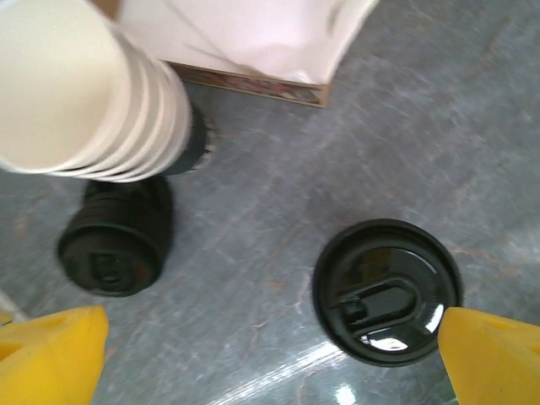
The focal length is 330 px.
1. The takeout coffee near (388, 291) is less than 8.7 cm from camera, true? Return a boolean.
false
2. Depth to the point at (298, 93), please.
28.0 cm
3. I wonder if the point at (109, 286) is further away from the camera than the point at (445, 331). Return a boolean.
true
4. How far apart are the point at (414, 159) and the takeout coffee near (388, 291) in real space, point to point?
16.0 cm
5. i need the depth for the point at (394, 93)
30.2 cm
